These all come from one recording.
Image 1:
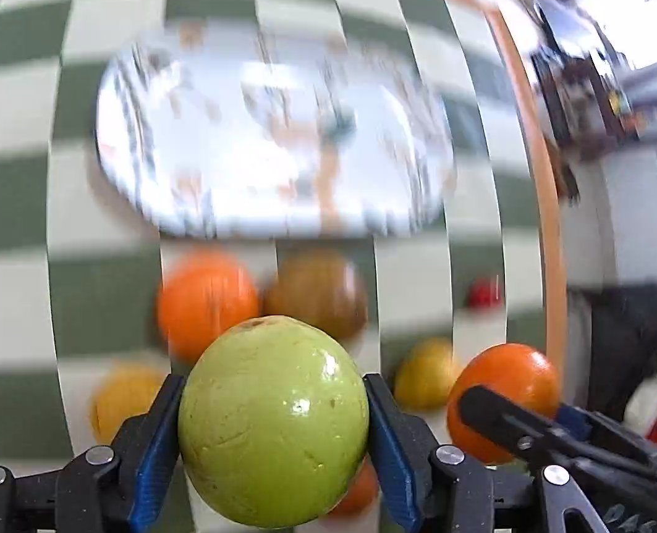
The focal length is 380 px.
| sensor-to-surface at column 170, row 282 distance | 210mm. |
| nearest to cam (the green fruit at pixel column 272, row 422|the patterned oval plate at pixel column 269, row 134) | The green fruit. |
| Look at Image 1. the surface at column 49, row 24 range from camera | 187mm. |
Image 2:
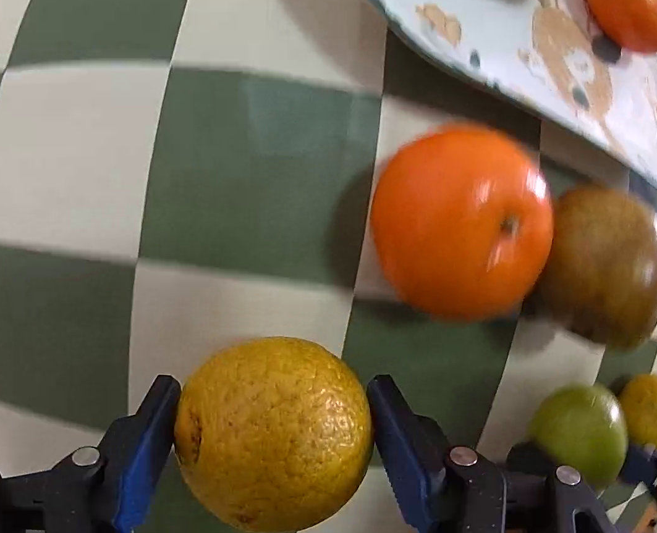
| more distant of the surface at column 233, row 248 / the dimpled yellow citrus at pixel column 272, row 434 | The surface at column 233, row 248. |
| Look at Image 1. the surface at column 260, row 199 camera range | 243mm. |
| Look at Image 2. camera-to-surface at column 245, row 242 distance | 126mm. |
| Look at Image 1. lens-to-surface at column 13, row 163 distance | 180mm. |
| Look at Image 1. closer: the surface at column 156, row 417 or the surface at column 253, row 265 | The surface at column 156, row 417. |
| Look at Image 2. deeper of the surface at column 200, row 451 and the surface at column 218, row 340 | The surface at column 218, row 340. |
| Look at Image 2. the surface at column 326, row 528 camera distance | 145mm. |
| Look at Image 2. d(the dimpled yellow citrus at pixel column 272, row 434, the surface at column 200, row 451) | 19mm. |
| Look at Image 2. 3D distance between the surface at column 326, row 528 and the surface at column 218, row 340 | 105mm. |
